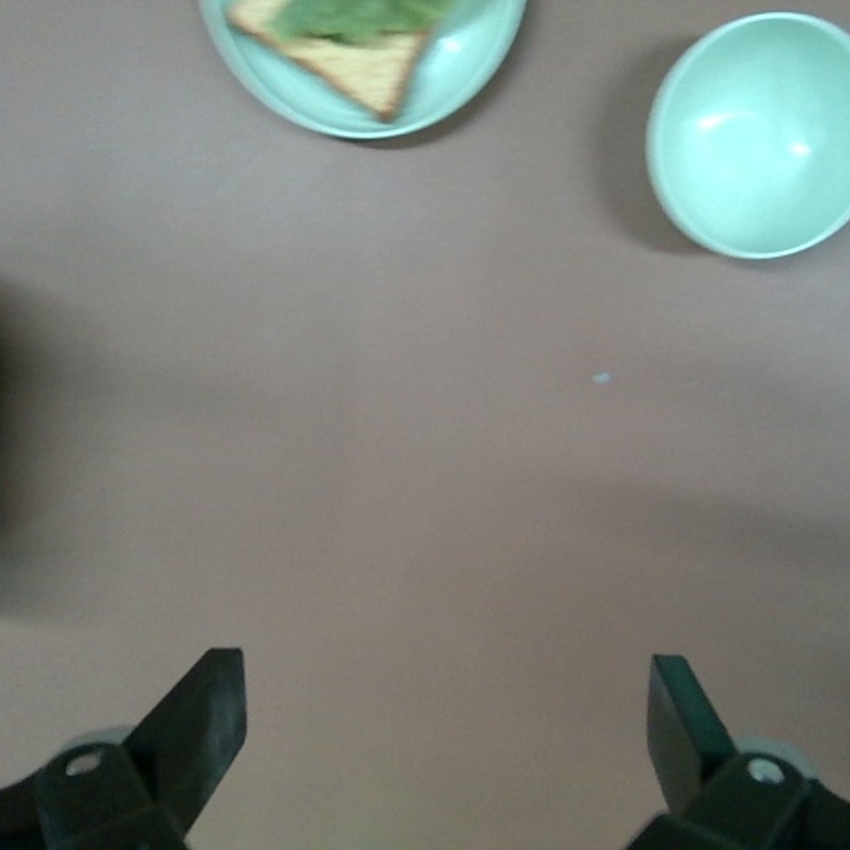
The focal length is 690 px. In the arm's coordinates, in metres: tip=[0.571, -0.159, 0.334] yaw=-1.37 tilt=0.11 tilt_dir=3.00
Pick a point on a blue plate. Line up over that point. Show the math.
Blue plate: at (468, 52)
Going straight down, the gripper lands at: (494, 427)
Offset right in the image ~ -0.011 m
Offset up in the image ~ 0.246 m
Image right, in the arm's axes = (cos(yaw), sin(yaw)) = (cos(-1.37), sin(-1.37)) = (0.199, -0.980)
Image up, in the arm's axes = (-sin(yaw), cos(yaw)) = (0.980, 0.199)
Move = offset right * image right + offset up * image up = -0.011 * (0.199, -0.980) + 0.246 * (0.980, 0.199) = (0.239, 0.060) m
New position = tip + move = (0.571, -0.159) + (0.239, 0.060) = (0.810, -0.099) m
Length of the move = sqrt(0.239**2 + 0.060**2) = 0.246 m
Lined up already (within 0.02 m)? 0.246 >= 0.02, so no
